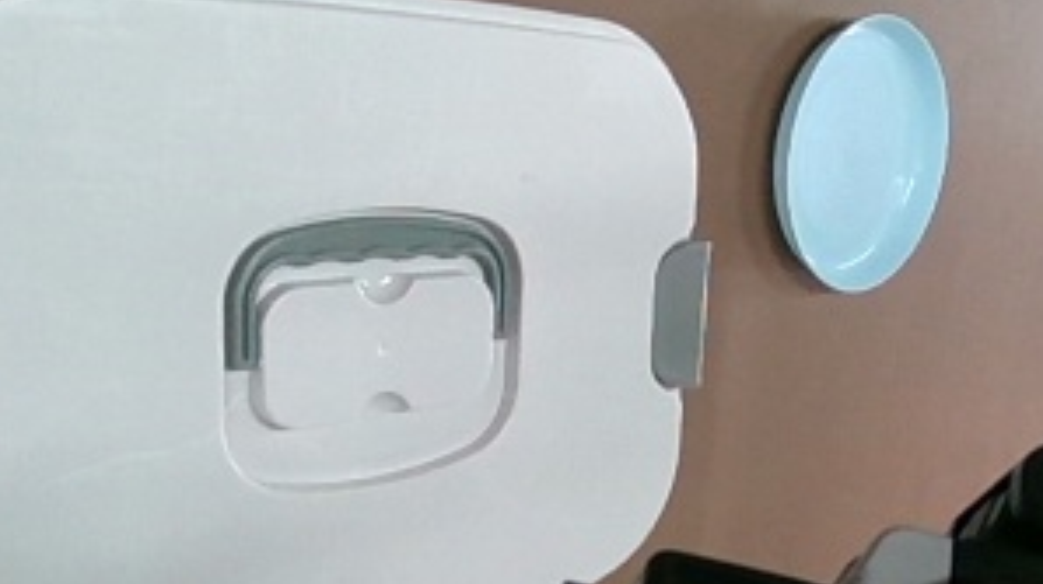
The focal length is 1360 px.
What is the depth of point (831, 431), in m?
1.005
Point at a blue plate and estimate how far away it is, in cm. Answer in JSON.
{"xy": [862, 159], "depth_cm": 93.5}
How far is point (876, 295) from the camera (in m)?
1.007
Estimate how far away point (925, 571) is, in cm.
15.9
